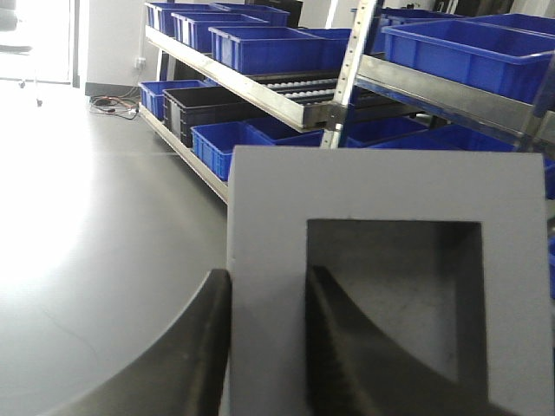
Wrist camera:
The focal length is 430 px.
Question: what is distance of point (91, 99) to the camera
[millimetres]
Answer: 3638 millimetres

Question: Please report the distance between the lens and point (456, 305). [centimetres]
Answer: 12.0 centimetres

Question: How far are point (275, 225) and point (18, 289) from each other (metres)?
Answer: 1.685 metres

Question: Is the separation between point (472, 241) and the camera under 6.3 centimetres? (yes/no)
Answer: no

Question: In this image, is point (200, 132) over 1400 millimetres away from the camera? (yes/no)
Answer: yes

